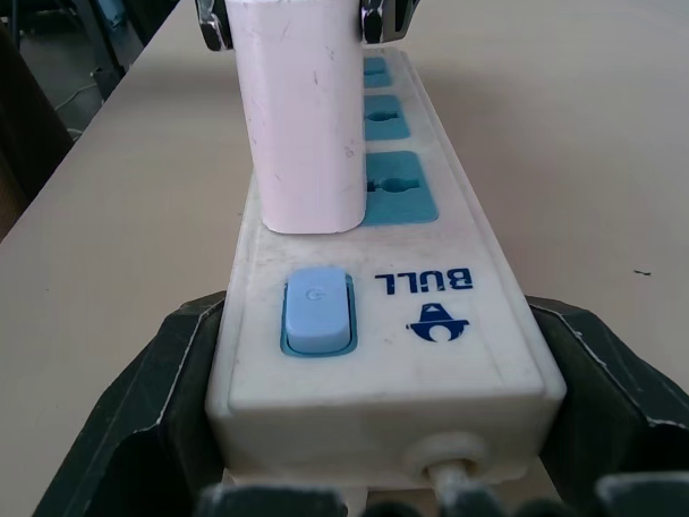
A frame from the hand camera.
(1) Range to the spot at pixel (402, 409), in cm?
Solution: 6.7
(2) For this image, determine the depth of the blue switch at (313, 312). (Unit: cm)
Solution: 7.4
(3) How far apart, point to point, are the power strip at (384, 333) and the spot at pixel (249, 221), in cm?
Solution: 4.4
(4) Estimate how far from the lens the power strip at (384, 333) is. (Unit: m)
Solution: 0.074
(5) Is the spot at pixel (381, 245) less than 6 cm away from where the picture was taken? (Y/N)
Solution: N.
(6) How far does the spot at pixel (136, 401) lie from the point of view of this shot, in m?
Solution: 0.061
